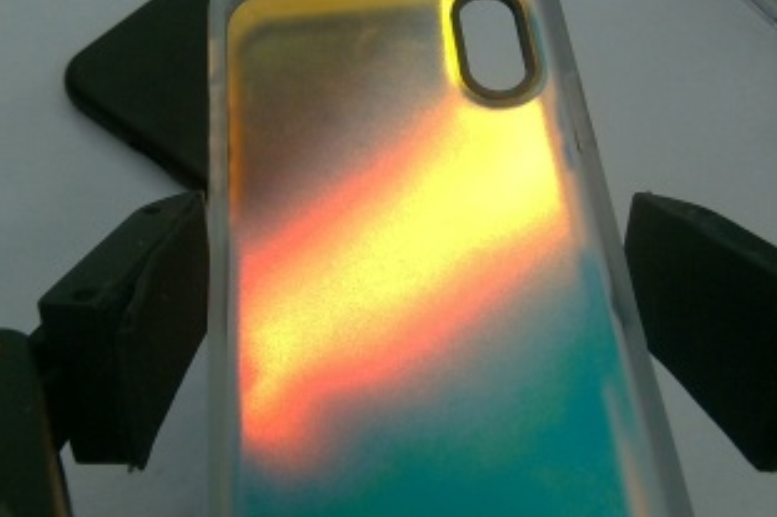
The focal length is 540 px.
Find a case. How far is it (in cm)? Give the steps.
Location: (405, 265)
Endpoints: (208, 228), (615, 228)
Span in pixels = 615 - 208 = 407 px
Actual span ~ 6.4 cm
Distance = focal length * actual span / span in pixels = 540 * 6.4 / 407 = 8.5 cm
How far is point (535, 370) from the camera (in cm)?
7.8
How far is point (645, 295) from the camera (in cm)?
9.3
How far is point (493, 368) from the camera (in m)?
0.078
